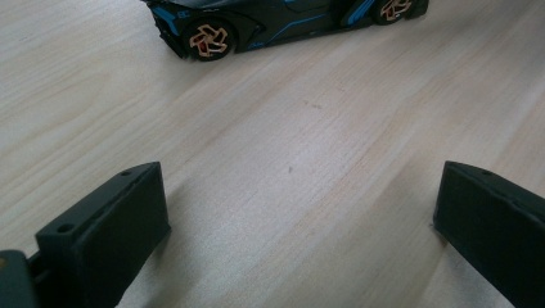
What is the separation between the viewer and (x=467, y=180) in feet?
0.233

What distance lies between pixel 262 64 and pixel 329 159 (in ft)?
0.186

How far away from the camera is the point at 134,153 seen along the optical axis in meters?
0.111

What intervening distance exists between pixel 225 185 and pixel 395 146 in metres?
0.070

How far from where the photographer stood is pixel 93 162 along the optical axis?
0.109m

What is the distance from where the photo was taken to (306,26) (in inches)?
5.27

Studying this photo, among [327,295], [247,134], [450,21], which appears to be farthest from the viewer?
[450,21]

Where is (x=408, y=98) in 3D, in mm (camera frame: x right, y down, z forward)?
(60, -25, 124)

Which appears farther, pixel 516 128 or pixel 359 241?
pixel 516 128

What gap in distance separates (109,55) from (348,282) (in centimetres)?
14.4

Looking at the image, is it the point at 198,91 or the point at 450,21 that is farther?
the point at 450,21

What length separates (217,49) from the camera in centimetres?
12.9

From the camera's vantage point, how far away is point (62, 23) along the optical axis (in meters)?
0.144

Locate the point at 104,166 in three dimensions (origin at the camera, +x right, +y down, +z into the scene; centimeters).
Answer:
(-6.5, 0.5, 10.8)

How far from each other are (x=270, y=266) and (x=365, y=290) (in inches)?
1.24

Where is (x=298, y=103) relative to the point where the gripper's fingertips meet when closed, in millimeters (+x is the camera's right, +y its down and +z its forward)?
(2, -30, 9)

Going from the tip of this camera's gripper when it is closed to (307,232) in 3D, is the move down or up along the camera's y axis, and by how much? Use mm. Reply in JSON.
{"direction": "down", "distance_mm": 20}

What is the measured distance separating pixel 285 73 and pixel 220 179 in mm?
59

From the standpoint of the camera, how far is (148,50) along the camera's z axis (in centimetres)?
13.6

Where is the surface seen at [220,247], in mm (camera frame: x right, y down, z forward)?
(-18, 32, 95)

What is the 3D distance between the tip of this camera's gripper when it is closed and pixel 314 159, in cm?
0.9

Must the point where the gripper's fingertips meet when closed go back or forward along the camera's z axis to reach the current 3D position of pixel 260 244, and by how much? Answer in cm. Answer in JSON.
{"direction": "back", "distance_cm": 1.8}

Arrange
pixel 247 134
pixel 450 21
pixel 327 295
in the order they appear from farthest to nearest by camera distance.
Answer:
pixel 450 21 → pixel 247 134 → pixel 327 295

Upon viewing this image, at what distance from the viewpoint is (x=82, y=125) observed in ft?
0.382

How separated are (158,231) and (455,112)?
12.7 cm

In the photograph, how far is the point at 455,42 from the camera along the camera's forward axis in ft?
0.460
